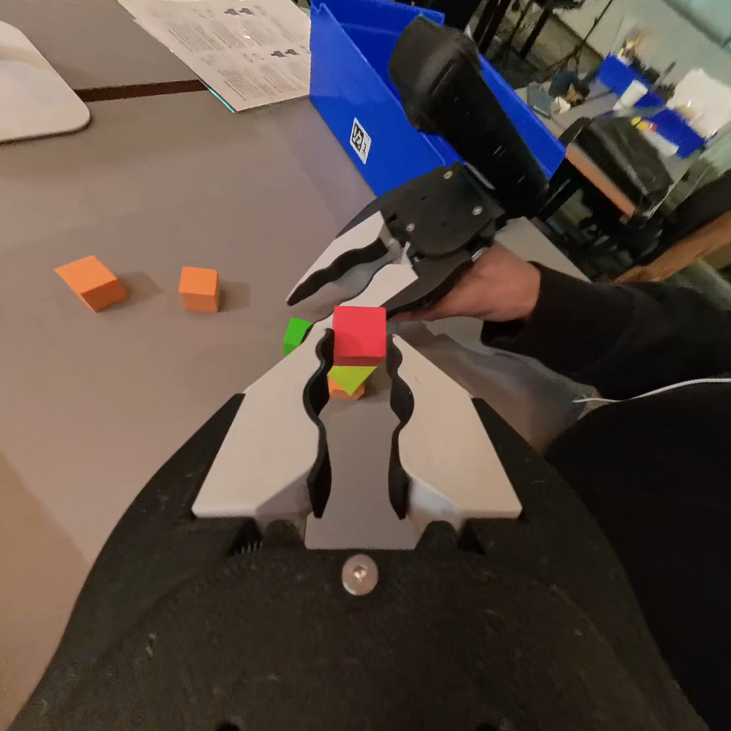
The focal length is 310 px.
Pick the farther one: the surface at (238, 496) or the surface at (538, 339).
the surface at (538, 339)
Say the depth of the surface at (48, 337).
21.9 cm
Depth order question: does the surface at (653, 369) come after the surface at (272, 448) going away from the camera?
yes
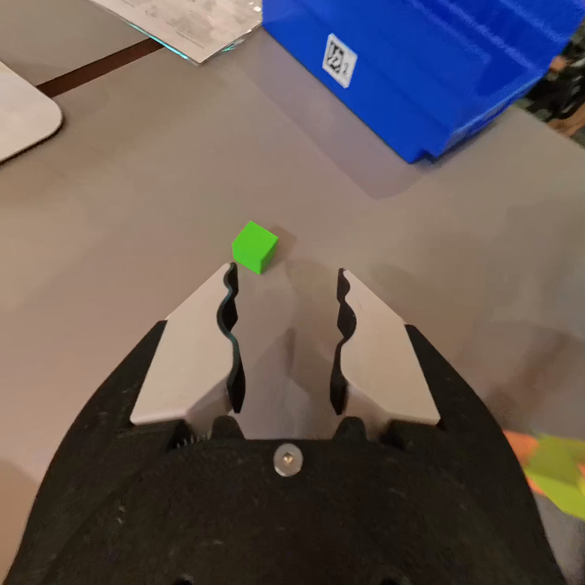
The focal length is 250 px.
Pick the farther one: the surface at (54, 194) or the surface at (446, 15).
the surface at (446, 15)
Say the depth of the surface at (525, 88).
28.6 cm
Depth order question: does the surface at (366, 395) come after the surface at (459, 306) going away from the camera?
no
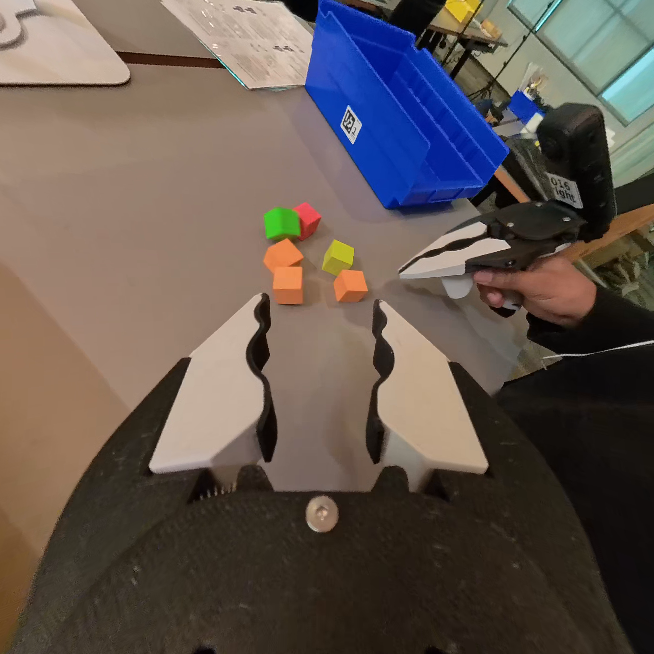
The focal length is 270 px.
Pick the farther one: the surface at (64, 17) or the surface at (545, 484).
the surface at (64, 17)
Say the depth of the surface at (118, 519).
5.2 cm
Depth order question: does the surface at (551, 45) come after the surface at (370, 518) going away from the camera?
yes
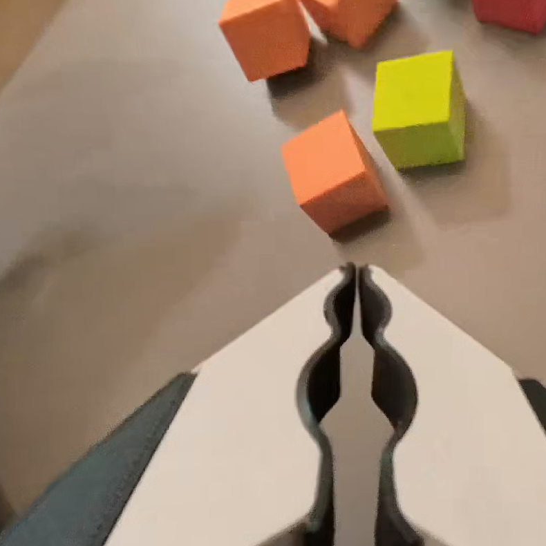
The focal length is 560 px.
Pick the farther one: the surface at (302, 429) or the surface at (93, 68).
the surface at (93, 68)
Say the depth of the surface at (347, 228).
20.4 cm
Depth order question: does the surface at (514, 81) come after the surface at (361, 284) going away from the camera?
yes
